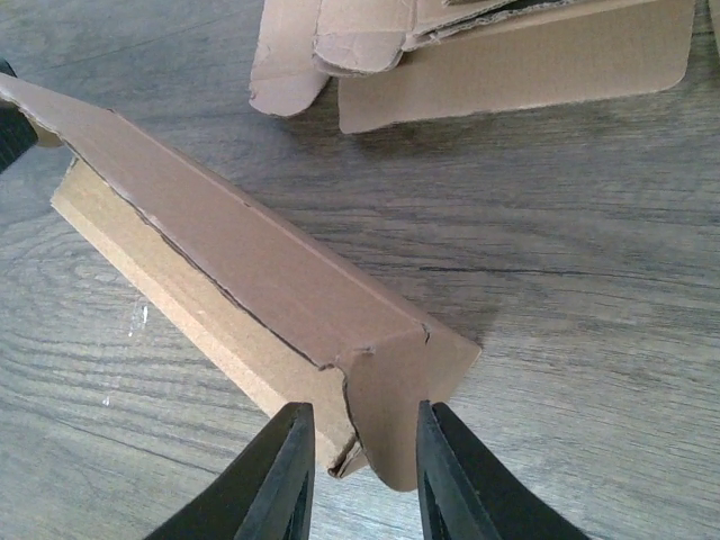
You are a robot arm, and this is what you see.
In the photo, the paper box at pixel 296,325 is found to the left of the gripper.
The remaining forward travel before the fingers are even with the paper box at pixel 296,325 is 16 millimetres.
For the jaws to point directly at the paper box at pixel 296,325, the camera frame direction is up.
